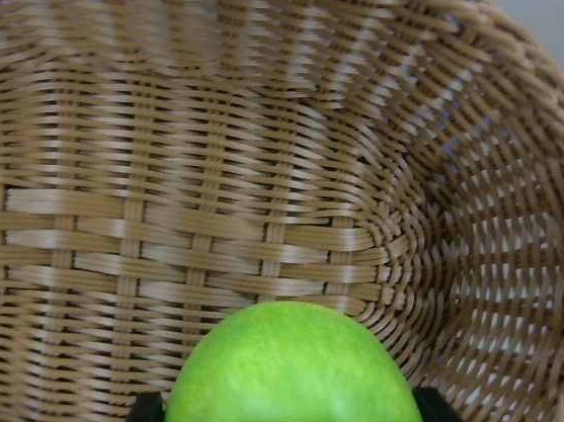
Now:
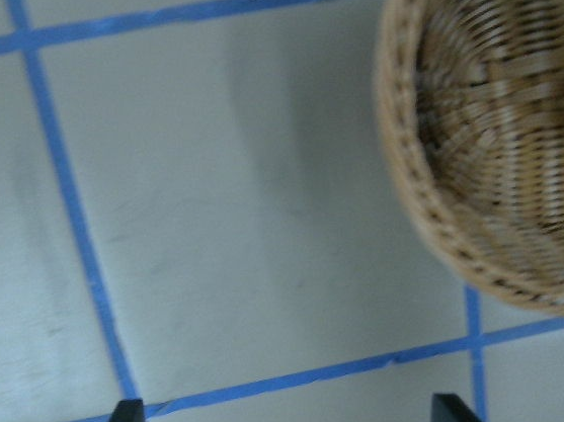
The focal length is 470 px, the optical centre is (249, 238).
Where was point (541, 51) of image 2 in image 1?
[58, 189]
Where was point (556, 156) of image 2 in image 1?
[64, 330]
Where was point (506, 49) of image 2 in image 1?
[8, 174]
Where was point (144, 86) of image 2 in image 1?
out of view
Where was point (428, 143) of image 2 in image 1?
out of view
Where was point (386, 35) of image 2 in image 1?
out of view
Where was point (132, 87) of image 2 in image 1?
out of view
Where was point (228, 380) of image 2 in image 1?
out of view
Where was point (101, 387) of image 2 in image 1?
out of view
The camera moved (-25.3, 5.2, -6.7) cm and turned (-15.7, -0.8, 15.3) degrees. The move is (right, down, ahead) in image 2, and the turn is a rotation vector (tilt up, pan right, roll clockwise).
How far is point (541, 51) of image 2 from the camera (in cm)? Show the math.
Match in image 1: (58, 189)
Lens distortion: small
Corrected for the turn = (58, 189) rotated by (15.7, 0.8, -15.3) degrees = (32, 110)
Shift in x = 32 - 541 = -509 px
Pixels from centre = 32 - 249 = -217 px
Depth = (focal length · move right - pixels from centre · move ahead) / shift = (470 · (-25.3) - (-217) · (-6.7)) / (-509) = (-11891 - 1453.9) / (-509) = -13344.9 / (-509) = 26.2 cm
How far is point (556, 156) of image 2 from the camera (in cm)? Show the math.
Match in image 1: (64, 330)
Lens distortion: small
Corrected for the turn = (64, 330) rotated by (15.7, 0.8, -15.3) degrees = (90, 244)
Shift in x = 90 - 556 = -466 px
Pixels from centre = 90 - 249 = -159 px
Depth = (focal length · move right - pixels from centre · move ahead) / shift = (470 · (-25.3) - (-159) · (-6.7)) / (-466) = (-11891 - 1065.3) / (-466) = -12956.3 / (-466) = 27.8 cm
